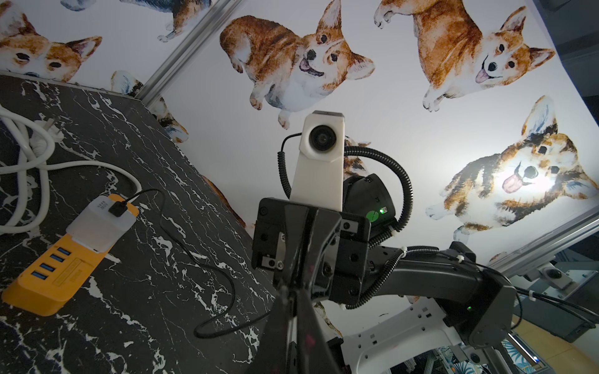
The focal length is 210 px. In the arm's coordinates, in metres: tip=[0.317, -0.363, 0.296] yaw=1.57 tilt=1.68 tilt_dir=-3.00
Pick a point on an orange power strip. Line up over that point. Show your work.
Orange power strip: pixel (58, 269)
Spot straight below the gripper: (293, 300)
Gap right in the picture ≈ -0.105 m
Gap up in the picture ≈ 0.119 m
Picture right, in the arm's axes = (cos(yaw), sin(yaw)) = (cos(1.57), sin(1.57)) = (0.001, 1.000)
Picture up, in the arm's axes = (-sin(yaw), cos(yaw)) = (-1.000, 0.001)
Move = gap right · picture right + gap up · picture up = -0.105 · (0.001, 1.000) + 0.119 · (-1.000, 0.001) = (-0.119, -0.105) m
Goal = tip + move = (0.317, -0.363) + (-0.119, -0.105) = (0.198, -0.468) m
Length of the move = √((-0.119)² + (-0.105)²) = 0.159 m
Lined up already (within 0.02 m)? 0.159 ≥ 0.02, so no
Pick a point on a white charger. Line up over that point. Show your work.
White charger: pixel (100, 223)
Spot straight below the gripper: (293, 300)
Gap right in the picture ≈ -0.114 m
Gap up in the picture ≈ 0.152 m
Picture right, in the arm's axes = (cos(yaw), sin(yaw)) = (cos(1.57), sin(1.57)) = (0.001, 1.000)
Picture up, in the arm's axes = (-sin(yaw), cos(yaw)) = (-1.000, 0.001)
Move = gap right · picture right + gap up · picture up = -0.114 · (0.001, 1.000) + 0.152 · (-1.000, 0.001) = (-0.152, -0.114) m
Goal = tip + move = (0.317, -0.363) + (-0.152, -0.114) = (0.165, -0.477) m
Length of the move = √((-0.152)² + (-0.114)²) = 0.190 m
Lined up already (within 0.02 m)? 0.190 ≥ 0.02, so no
